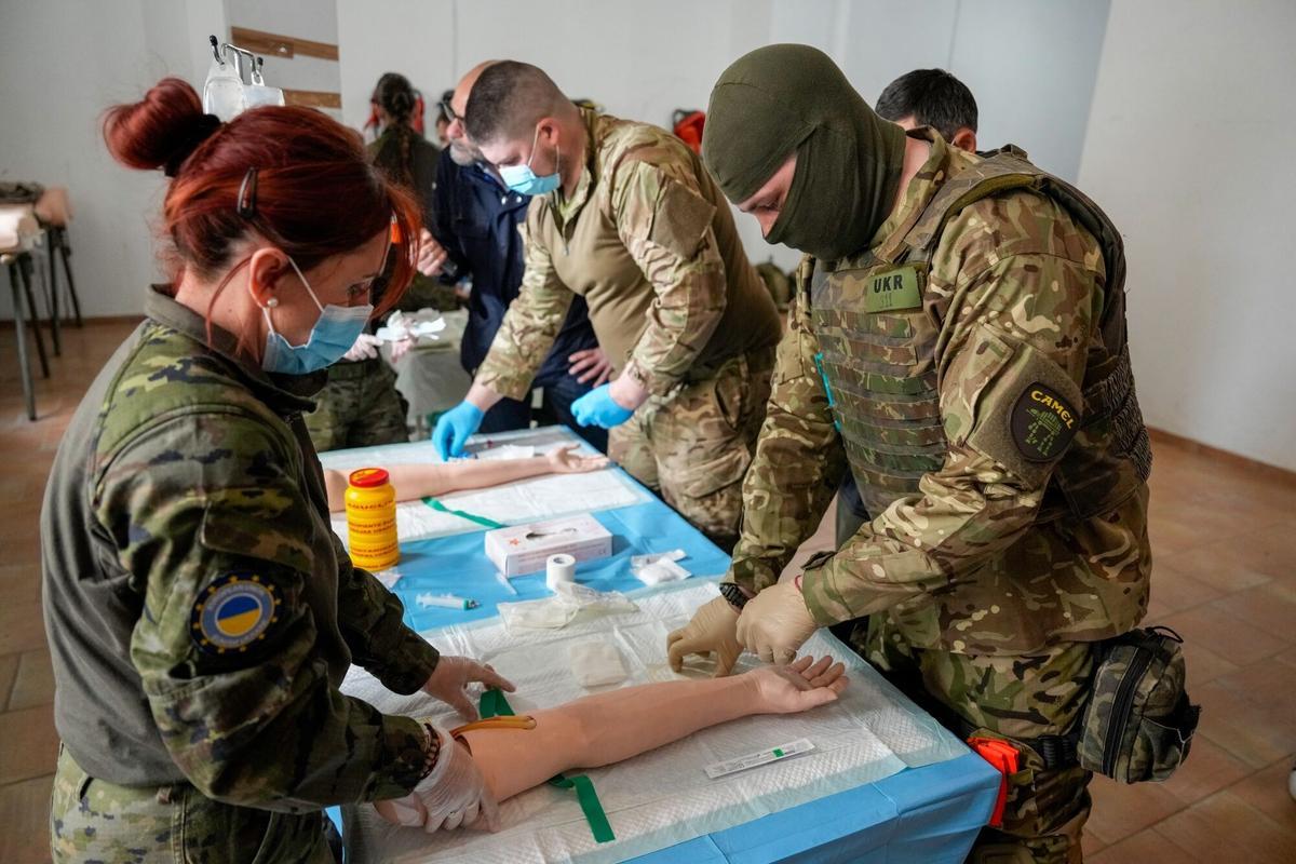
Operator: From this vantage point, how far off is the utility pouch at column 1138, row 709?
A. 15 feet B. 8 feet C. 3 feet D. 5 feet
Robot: D
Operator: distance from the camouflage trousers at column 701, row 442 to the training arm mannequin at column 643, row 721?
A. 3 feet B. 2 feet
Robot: A
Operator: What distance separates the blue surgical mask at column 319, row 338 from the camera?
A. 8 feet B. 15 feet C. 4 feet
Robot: C
